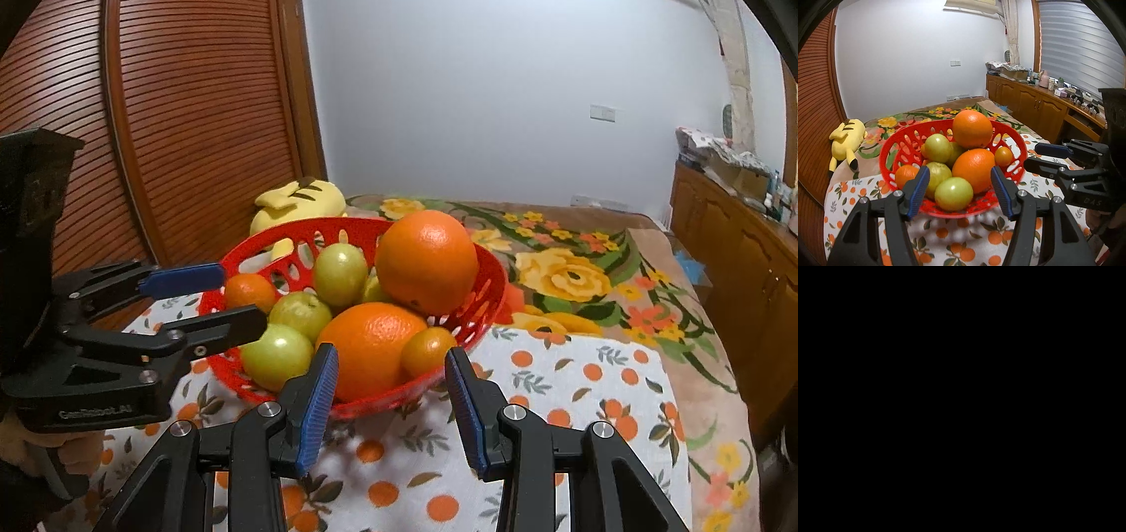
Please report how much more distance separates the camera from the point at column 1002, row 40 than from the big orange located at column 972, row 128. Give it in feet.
approximately 5.1 feet

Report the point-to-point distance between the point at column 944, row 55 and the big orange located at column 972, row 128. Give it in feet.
approximately 6.3 feet

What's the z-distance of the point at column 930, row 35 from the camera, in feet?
approximately 4.5 feet

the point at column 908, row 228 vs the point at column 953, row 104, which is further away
the point at column 953, row 104

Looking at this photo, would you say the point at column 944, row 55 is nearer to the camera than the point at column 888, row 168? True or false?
false

